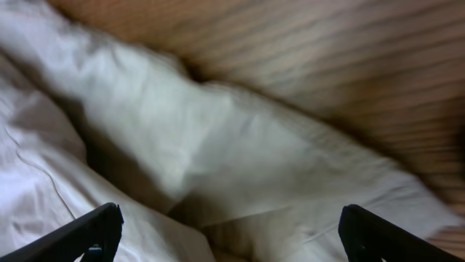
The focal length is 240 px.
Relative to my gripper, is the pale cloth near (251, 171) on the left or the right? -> Right.
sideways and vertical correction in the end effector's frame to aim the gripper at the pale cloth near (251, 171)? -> Right by 2 cm, down by 3 cm.
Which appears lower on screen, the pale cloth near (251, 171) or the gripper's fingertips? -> The gripper's fingertips.
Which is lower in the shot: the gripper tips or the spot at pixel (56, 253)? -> The spot at pixel (56, 253).
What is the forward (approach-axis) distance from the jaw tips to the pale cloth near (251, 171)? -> Around 8 cm.
